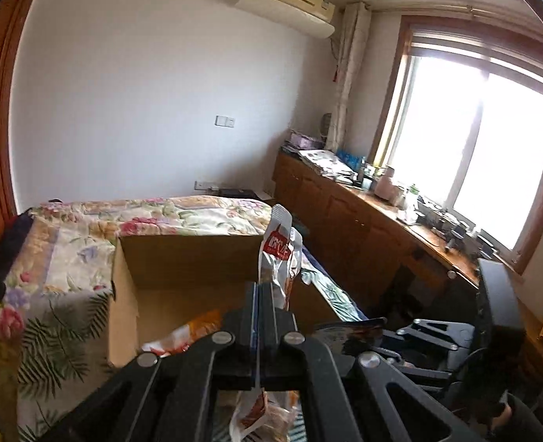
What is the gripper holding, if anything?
A shiny red and white packet

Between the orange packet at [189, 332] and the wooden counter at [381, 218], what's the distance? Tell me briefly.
I'd say 1.31 m.

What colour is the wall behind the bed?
The wall behind the bed is white.

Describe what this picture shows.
A black gripper holds a shiny packet over an open cardboard box on a bed, with a wooden counter full of small items beneath a bright window on the right.

